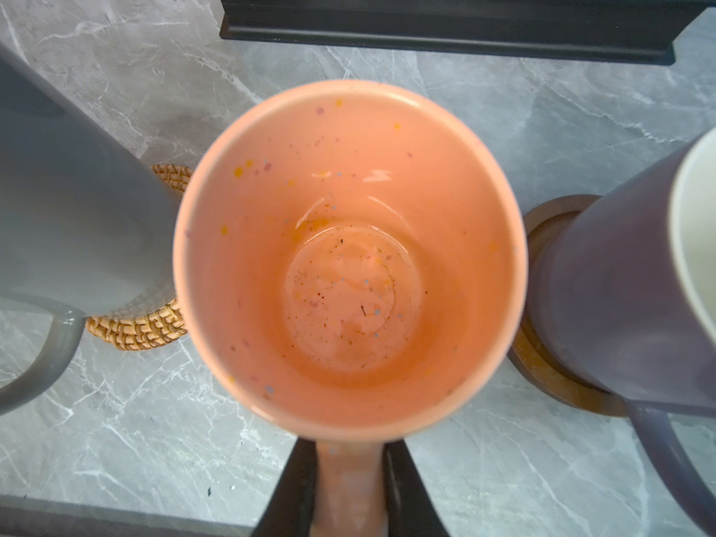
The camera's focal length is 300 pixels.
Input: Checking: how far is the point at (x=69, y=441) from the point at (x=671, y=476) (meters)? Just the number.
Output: 0.278
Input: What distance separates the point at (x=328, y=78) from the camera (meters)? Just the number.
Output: 0.209
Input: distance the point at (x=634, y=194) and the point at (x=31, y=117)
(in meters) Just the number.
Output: 0.184
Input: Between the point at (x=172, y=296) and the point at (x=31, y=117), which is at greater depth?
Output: point at (x=172, y=296)
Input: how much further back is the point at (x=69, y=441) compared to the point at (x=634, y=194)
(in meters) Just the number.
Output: 0.063
